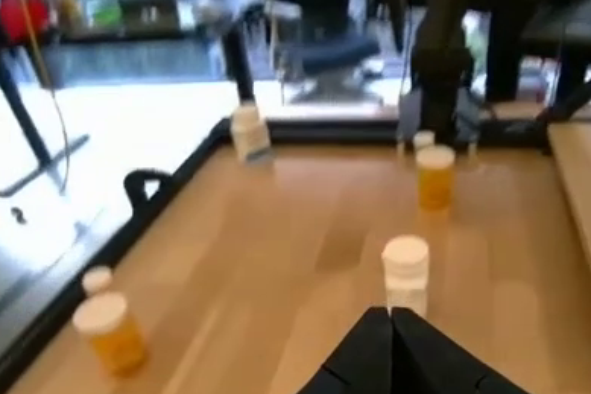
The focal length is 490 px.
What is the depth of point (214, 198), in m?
0.696
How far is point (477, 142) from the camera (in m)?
0.742
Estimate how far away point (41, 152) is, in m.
2.862
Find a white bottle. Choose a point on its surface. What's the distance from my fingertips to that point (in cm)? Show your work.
Where the fingertips would meet: pixel (389, 337), depth ≈ 11.0 cm
White bottle: pixel (249, 127), depth ≈ 73.3 cm
Forward = object depth − fingertip depth = 73.3 − 11.0 = 62.3 cm
Right of the fingertips ≈ -15.0 cm
Down from the fingertips ≈ -20.5 cm
Total distance = √(forward² + right² + down²) = √(62.3² + (-15.0)² + (-20.5)²) = 67.3 cm
